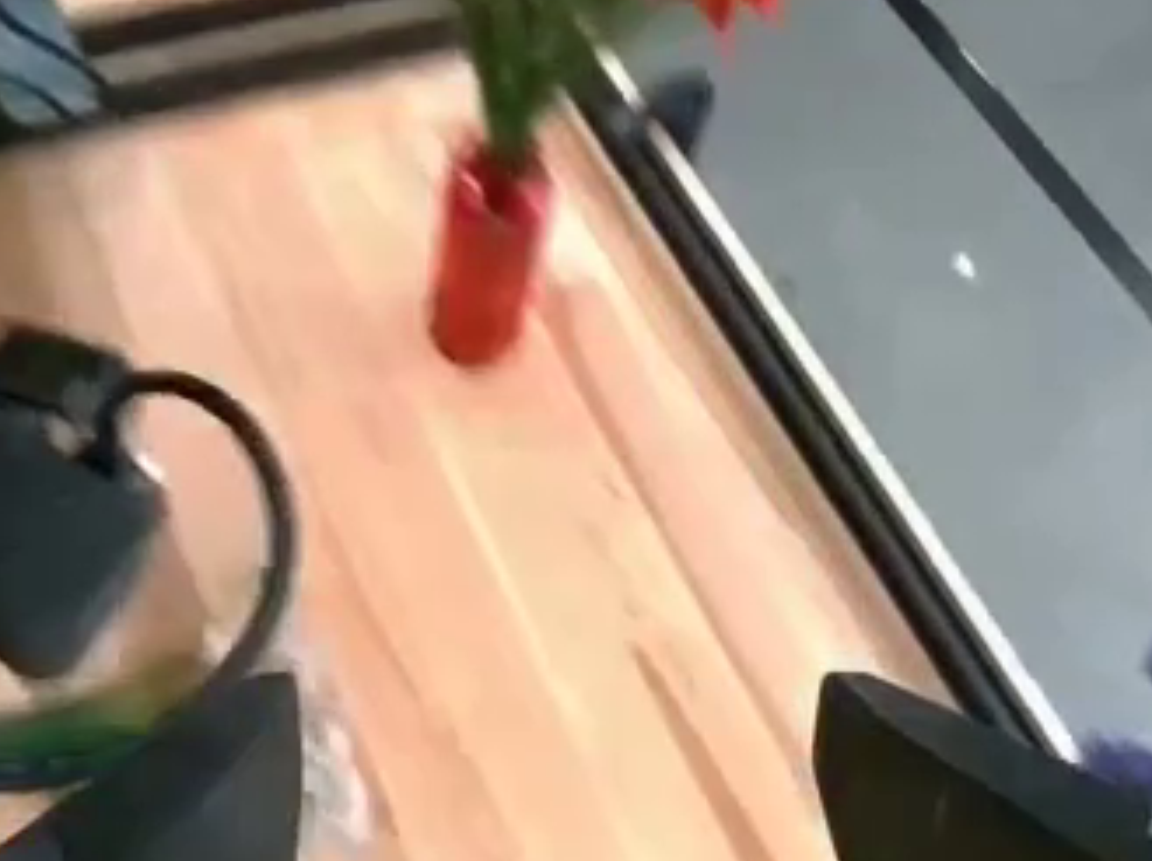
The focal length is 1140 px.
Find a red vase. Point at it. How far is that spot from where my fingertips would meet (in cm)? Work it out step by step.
Where the fingertips would meet: pixel (587, 720), depth ≈ 10.9 cm
Red vase: pixel (498, 197), depth ≈ 52.1 cm
Forward = object depth − fingertip depth = 52.1 − 10.9 = 41.2 cm
Right of the fingertips ≈ -0.1 cm
Down from the fingertips ≈ -17.0 cm
Distance = √(forward² + right² + down²) = √(41.2² + (-0.1)² + (-17.0)²) = 44.6 cm
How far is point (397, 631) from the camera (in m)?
0.54
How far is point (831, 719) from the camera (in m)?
0.10
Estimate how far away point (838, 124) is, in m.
2.02
